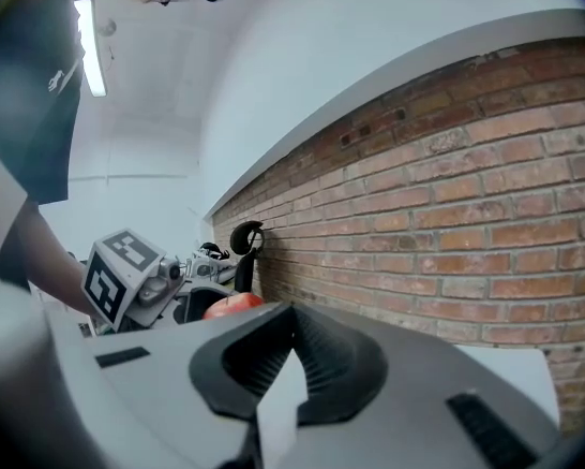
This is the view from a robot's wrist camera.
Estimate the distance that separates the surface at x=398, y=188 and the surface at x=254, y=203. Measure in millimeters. Best guess: 853 millimeters.
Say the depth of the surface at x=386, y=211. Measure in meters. About 0.400 meters.
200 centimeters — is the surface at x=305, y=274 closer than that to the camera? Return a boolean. True
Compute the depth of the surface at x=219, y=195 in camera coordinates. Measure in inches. The surface at x=219, y=195 sits about 48.5 inches away.
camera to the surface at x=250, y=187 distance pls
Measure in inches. About 41.8 inches.
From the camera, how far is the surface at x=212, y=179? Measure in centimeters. The surface at x=212, y=179 sits about 140.4 centimeters away.
